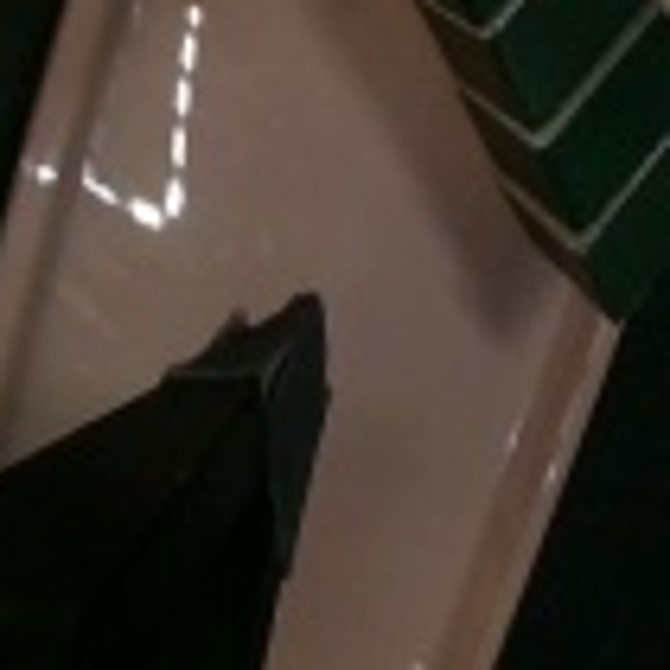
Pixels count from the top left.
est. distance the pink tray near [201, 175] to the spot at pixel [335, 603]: 10 cm
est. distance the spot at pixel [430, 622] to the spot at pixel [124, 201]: 14 cm
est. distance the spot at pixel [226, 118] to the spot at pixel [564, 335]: 11 cm
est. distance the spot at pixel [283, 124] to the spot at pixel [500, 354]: 8 cm
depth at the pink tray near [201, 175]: 22 cm
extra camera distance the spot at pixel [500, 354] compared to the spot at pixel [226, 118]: 5 cm
